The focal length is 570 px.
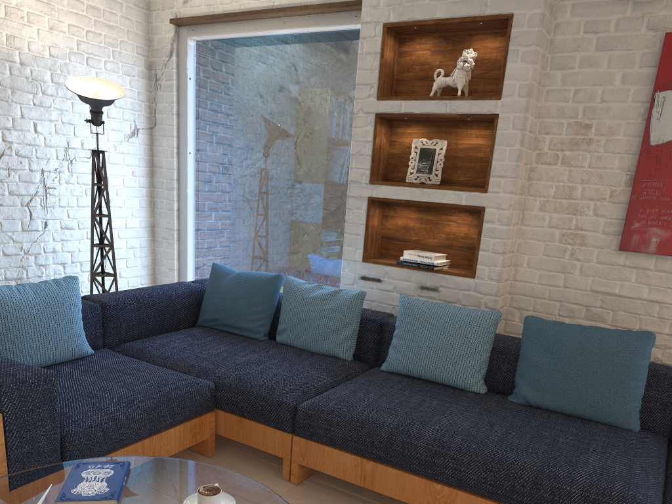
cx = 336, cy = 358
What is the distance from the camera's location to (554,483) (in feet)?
6.51

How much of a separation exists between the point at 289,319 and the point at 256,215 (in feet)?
3.86

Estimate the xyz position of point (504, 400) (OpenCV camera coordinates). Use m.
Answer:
(0.77, 0.19, 2.62)

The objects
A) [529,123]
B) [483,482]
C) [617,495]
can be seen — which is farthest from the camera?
[529,123]

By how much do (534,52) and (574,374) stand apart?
4.98ft

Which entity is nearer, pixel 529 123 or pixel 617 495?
pixel 617 495

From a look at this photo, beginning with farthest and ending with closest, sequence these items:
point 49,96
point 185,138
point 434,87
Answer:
point 185,138 → point 49,96 → point 434,87

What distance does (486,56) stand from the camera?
9.65ft

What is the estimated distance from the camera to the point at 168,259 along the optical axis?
4.42 meters

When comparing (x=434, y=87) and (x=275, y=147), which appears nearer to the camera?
(x=434, y=87)

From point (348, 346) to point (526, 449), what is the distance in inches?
47.4

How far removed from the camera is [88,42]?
3.68m

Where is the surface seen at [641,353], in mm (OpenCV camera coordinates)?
(1262, -22, 2364)

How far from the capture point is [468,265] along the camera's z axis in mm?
3222

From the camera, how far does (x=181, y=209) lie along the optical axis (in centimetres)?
429

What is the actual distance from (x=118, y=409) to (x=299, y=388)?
2.58 feet

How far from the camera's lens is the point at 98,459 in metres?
1.84

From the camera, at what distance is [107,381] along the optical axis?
8.16 feet

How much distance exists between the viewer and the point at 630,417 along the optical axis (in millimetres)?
2372

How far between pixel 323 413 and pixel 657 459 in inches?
52.4

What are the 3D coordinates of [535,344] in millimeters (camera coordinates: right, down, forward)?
(894, -62, 2567)

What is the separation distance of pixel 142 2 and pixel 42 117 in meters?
1.15
